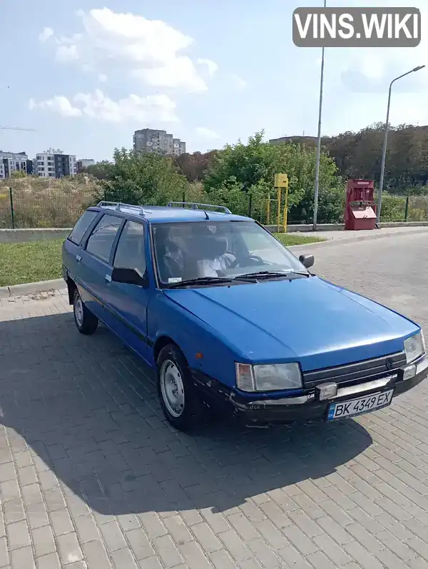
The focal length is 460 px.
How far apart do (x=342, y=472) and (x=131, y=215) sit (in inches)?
125

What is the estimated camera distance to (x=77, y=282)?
6117mm

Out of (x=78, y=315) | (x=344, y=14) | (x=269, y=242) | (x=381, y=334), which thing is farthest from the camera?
(x=344, y=14)

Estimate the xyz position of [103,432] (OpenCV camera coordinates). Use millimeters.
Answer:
(-905, 1210, 3752)

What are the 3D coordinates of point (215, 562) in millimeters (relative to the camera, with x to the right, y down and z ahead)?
(9, 1480, 2447)

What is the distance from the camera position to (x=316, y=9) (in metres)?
15.6

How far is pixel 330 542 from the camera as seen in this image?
8.57ft

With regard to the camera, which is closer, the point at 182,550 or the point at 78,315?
the point at 182,550

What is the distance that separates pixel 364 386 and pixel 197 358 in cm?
116

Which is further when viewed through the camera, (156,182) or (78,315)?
(156,182)

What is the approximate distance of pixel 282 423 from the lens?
2.99m

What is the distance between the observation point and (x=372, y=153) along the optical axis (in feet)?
200

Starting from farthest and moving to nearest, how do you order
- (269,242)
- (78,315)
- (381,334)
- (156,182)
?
(156,182) → (78,315) → (269,242) → (381,334)

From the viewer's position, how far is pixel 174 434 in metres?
3.72

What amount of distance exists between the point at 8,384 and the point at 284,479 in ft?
9.81

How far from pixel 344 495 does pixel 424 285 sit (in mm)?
7534

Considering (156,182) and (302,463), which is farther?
(156,182)

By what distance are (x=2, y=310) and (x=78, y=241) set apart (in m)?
2.05

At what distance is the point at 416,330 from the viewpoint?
360 centimetres

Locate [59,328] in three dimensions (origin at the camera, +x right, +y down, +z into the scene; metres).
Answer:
(-2.17, 0.61, 6.47)

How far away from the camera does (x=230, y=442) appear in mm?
3609

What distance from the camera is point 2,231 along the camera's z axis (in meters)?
14.8

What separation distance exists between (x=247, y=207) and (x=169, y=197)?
130 inches
